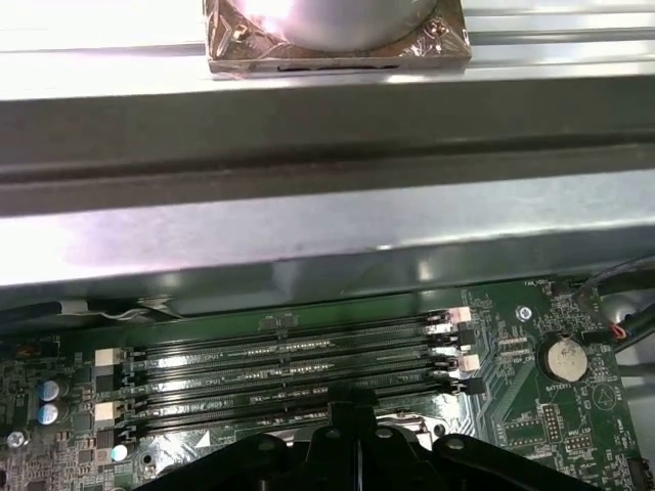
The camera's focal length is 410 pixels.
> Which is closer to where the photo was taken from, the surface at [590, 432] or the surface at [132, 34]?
The surface at [590, 432]
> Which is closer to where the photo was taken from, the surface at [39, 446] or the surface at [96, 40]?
The surface at [39, 446]
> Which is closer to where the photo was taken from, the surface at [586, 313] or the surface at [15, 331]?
The surface at [15, 331]
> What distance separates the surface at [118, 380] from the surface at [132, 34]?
20.0 cm
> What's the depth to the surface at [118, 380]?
16.2 cm
